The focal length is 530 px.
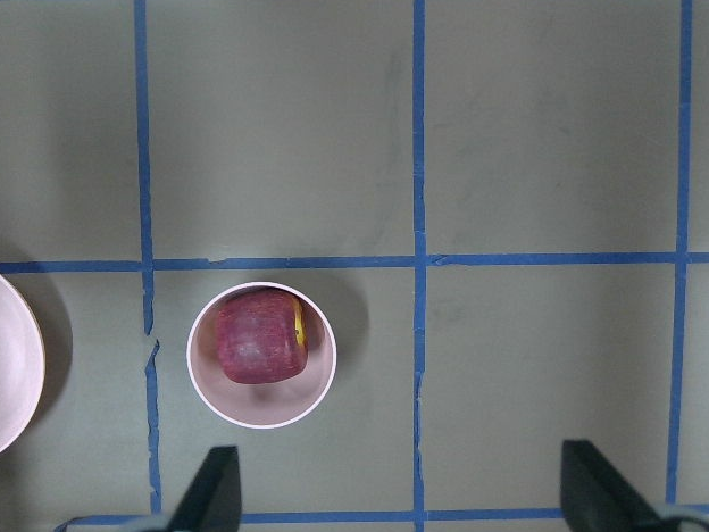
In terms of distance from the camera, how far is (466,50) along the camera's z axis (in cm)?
45.6

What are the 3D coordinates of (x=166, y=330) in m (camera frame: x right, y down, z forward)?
(-0.169, 0.058, 0.474)

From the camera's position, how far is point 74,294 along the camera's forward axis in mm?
470

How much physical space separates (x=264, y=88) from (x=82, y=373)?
0.302 m

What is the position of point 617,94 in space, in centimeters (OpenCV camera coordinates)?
(23.0, -15.0, 45.9)

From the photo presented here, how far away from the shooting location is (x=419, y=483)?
48.5cm

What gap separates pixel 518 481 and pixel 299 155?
0.357 m

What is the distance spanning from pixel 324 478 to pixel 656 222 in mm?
378

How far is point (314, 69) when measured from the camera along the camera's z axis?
17.99 inches

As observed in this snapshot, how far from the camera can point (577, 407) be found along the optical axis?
47.9 cm

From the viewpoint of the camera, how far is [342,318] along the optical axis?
474 mm

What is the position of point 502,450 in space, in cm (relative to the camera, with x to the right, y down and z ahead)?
(13.6, 16.9, 48.2)

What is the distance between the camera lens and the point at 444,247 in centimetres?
46.9

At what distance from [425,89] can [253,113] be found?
0.151 metres

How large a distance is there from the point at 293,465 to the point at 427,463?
0.403ft

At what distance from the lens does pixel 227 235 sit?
46.8 cm

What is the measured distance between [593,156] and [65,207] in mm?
467

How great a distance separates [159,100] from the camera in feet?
1.504
